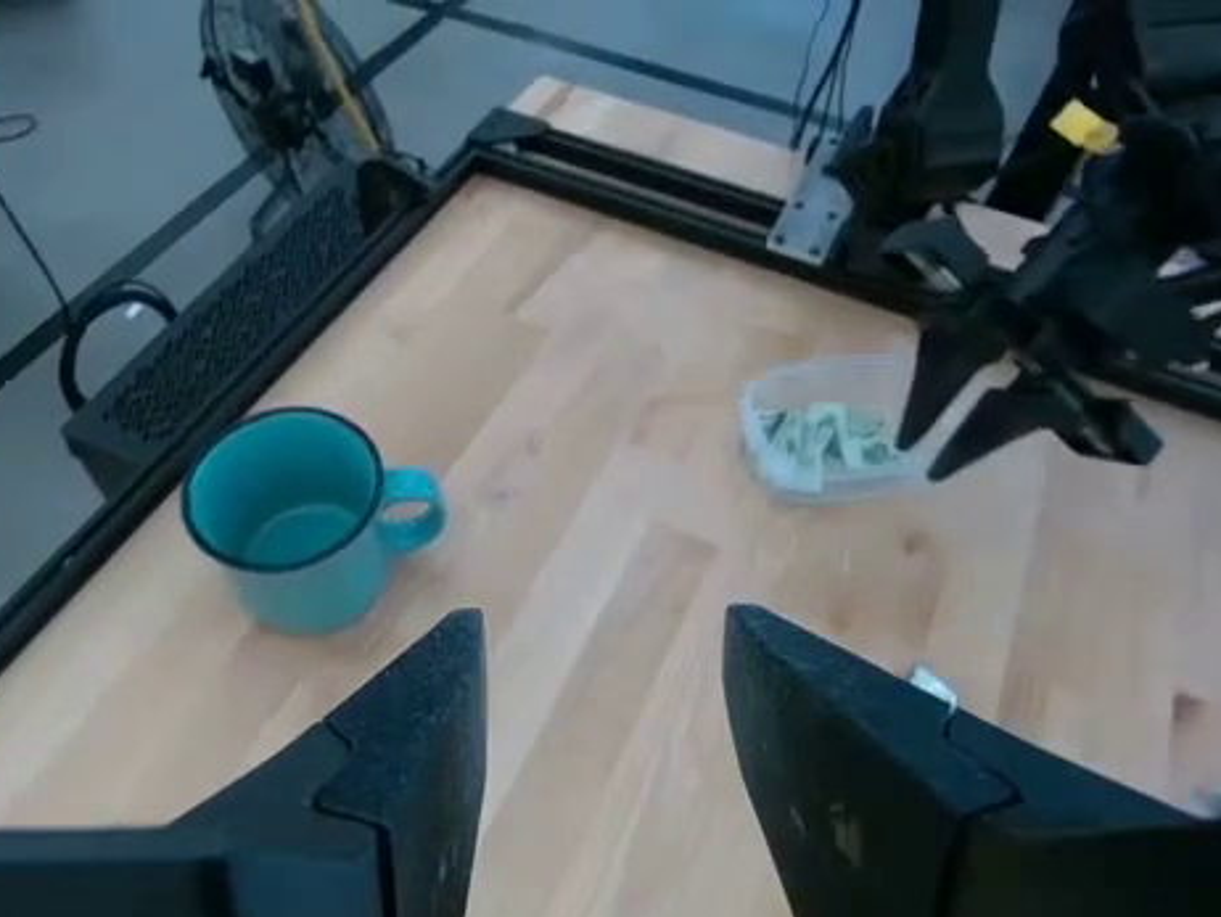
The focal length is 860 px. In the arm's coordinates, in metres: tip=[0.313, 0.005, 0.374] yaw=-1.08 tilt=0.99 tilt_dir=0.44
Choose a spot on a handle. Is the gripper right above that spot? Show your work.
Handle: at (410, 484)
Where the gripper would land: below the picture
Error right in the picture ~ -0.054 m
Error up in the picture ~ 0.251 m
Picture right, in the arm's axes = (cos(yaw), sin(yaw)) = (cos(-1.08), sin(-1.08)) = (0.471, -0.882)
Picture up, in the arm's axes = (-sin(yaw), cos(yaw)) = (0.882, 0.471)
Move = error right * picture right + error up * picture up = -0.054 * (0.471, -0.882) + 0.251 * (0.882, 0.471) = (0.196, 0.166) m
Target = tip + move = (0.313, 0.005) + (0.196, 0.166) = (0.509, 0.171) m
Length of the move = sqrt(0.196**2 + 0.166**2) = 0.257 m
Lined up (within 0.02 m)? 0.257 >= 0.02, so no
